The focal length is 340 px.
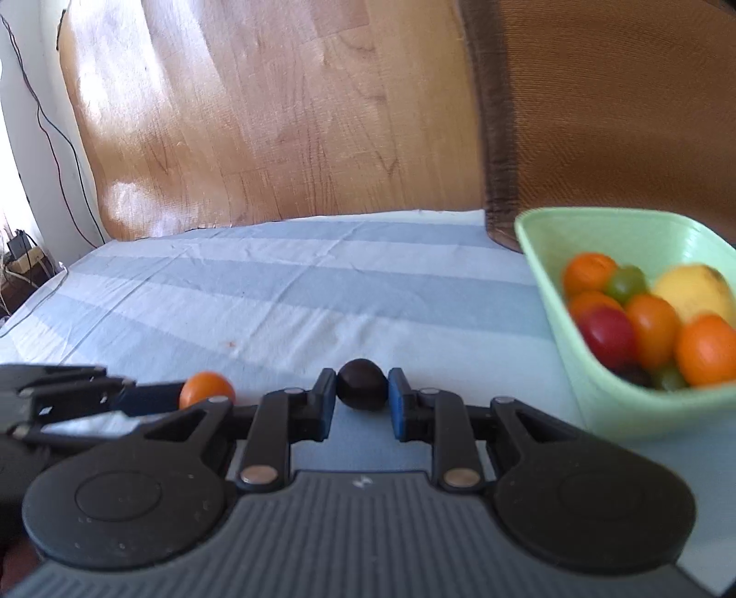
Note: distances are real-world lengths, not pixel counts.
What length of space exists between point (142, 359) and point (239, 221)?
0.30 metres

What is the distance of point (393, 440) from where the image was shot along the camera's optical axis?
14.9 cm

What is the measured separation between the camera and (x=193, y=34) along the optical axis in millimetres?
324

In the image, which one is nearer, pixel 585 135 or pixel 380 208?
pixel 585 135

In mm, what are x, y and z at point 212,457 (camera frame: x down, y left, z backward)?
(37, 33, -66)

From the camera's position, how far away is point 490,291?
0.767 ft

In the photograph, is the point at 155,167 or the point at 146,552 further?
the point at 155,167

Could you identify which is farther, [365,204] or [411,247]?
[365,204]

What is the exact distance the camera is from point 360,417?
162mm

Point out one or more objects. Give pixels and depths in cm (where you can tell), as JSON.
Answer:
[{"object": "green bowl", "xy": [543, 258]}, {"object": "dark plum", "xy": [362, 384], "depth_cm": 13.6}]

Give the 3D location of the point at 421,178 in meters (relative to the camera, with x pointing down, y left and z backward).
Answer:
(-0.130, -0.069, -0.363)

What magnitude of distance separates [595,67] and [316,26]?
0.29 meters

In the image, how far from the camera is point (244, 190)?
18.16 inches

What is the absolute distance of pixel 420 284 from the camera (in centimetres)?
25.8

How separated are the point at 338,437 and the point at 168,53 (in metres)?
0.54

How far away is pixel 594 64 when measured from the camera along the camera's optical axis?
0.20 metres

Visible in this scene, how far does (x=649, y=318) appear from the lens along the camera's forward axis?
0.356 feet

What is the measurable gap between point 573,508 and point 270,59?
1.474 feet
